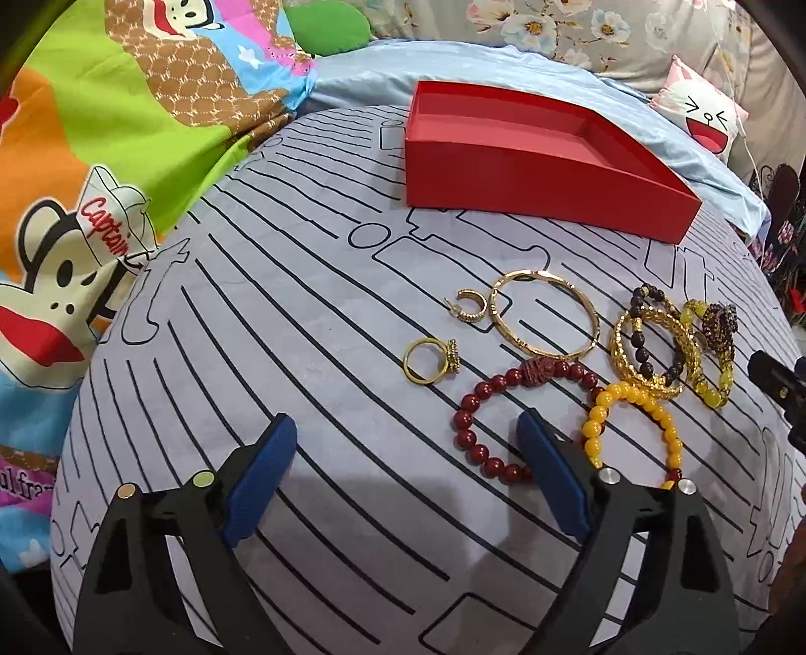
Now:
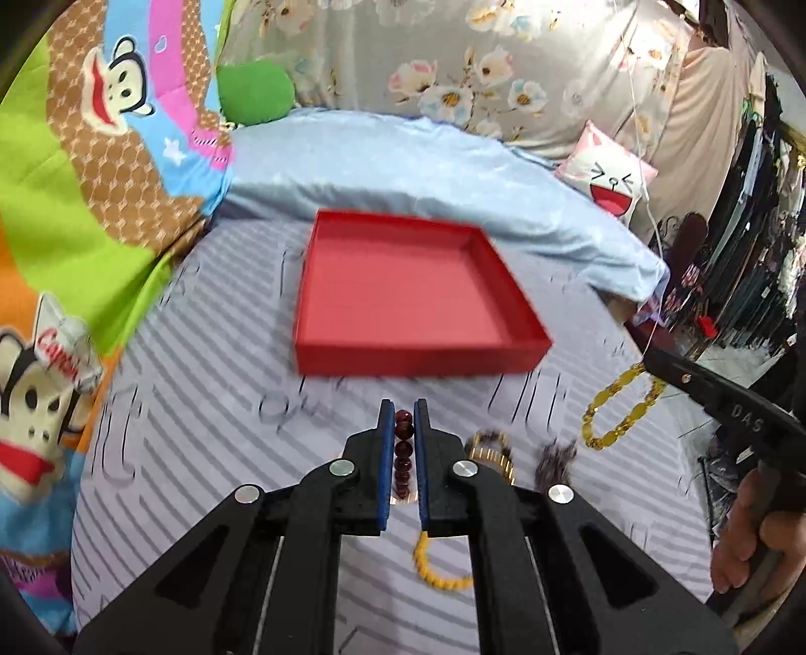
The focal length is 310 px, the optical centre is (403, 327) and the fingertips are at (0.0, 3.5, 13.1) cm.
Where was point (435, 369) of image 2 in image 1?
[575, 214]
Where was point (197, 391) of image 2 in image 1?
[269, 227]
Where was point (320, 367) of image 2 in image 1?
[434, 195]
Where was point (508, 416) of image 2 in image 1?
[666, 280]
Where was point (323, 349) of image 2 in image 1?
[442, 153]
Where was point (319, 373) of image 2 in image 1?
[432, 206]
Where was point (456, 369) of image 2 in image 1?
[599, 219]
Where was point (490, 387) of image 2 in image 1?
[640, 246]
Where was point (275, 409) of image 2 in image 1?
[372, 236]
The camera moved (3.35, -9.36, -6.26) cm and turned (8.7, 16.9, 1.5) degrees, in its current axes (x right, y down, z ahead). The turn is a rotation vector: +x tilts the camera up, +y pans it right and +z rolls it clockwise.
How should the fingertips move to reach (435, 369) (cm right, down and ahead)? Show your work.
Same point in image 1: (575, 214)
Lens distortion: too large to triangulate
Depth: about 27.8 cm
Right of the camera = (x - centre x) * depth / focal length = (435 - 403) * 27.8 / 310 = 2.9 cm
Down from the camera = (y - centre y) * depth / focal length = (369 - 327) * 27.8 / 310 = 3.8 cm
Offset = (right, down, depth) - fingertips = (2.9, 3.8, 27.8) - (0.0, 3.5, 13.1) = (2.9, 0.3, 14.7) cm
If I closed now, would that point be between the fingertips? no
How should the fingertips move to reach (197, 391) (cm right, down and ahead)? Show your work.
Same point in image 1: (269, 227)
Lens distortion: too large to triangulate
Depth: about 22.6 cm
Right of the camera: about -18.2 cm
Down from the camera: about 5.7 cm
Offset = (right, down, depth) - fingertips = (-18.2, 5.7, 22.6) - (0.0, 3.5, 13.1) = (-18.2, 2.2, 9.5) cm
If I closed now, would that point be between the fingertips? no
